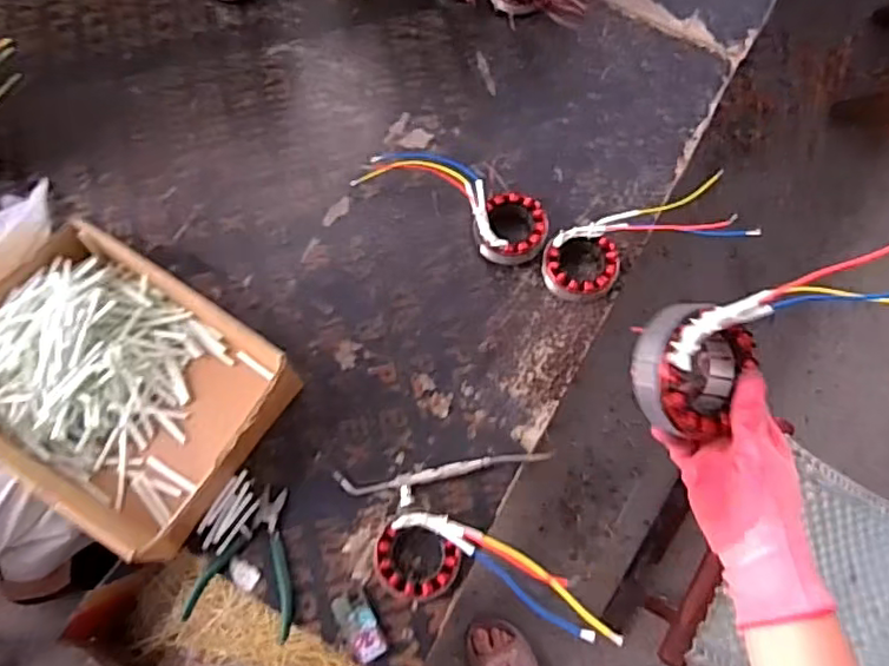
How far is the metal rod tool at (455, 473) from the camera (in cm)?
76.5
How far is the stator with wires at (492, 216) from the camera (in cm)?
86.6
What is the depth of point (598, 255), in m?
0.824
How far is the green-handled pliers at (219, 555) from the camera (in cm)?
72.6
